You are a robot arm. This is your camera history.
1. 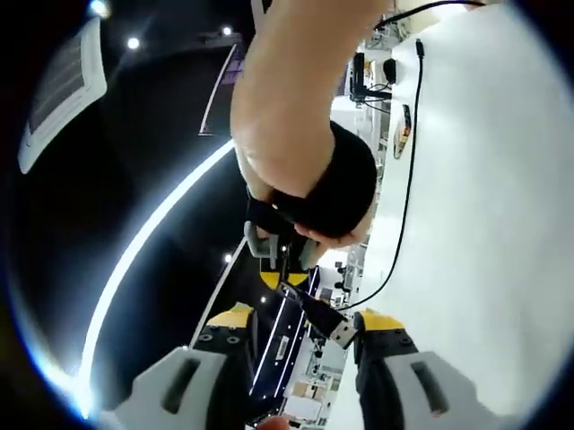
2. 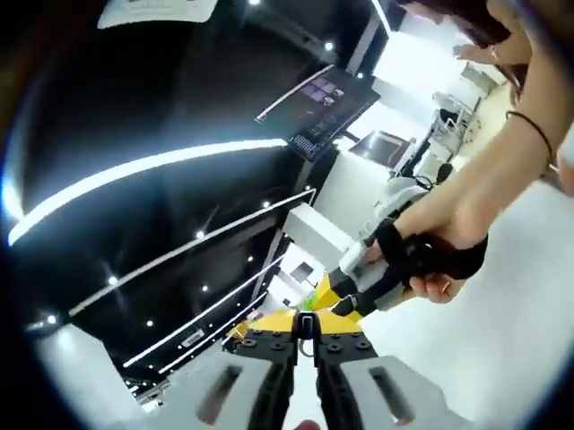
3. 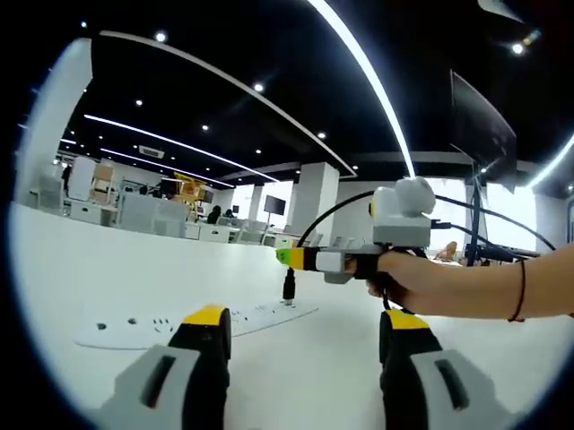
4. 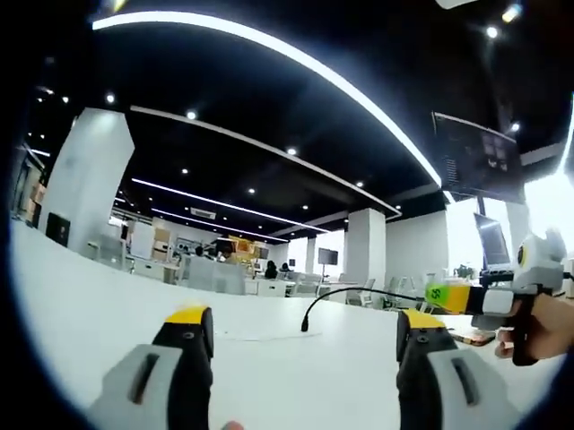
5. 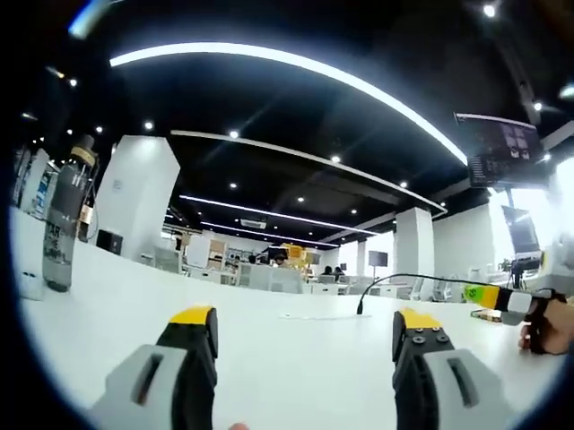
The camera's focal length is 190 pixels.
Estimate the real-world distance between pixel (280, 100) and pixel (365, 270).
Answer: Estimated: 5.56 m.
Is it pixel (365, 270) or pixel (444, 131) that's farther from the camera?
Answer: The more distant is pixel (365, 270).
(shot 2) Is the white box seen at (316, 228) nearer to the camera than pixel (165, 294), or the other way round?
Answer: Pixel (165, 294), by the look of it.
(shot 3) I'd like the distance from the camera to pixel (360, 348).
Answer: 0.15 m from the camera.
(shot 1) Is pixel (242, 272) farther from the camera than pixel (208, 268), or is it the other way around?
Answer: Pixel (242, 272), it's more distant.
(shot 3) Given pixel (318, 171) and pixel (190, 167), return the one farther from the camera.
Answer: The more distant is pixel (190, 167).
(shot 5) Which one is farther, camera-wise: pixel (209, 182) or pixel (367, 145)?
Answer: Farther: pixel (209, 182)
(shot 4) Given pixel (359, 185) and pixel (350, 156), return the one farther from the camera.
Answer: Pixel (359, 185) lies farther out.
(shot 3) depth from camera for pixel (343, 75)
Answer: Maybe 1.95 m.
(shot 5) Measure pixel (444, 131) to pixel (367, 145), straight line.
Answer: Looks like 1.37 m.
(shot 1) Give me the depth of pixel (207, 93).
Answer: 2.07 m, roughly.
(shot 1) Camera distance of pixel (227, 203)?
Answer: I'd estimate 3.09 m.
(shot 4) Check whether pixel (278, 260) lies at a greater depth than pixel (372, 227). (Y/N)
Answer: Y
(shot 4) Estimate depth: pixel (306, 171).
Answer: Depth: 3.67 m.
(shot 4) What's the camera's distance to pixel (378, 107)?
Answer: Maybe 1.63 m.
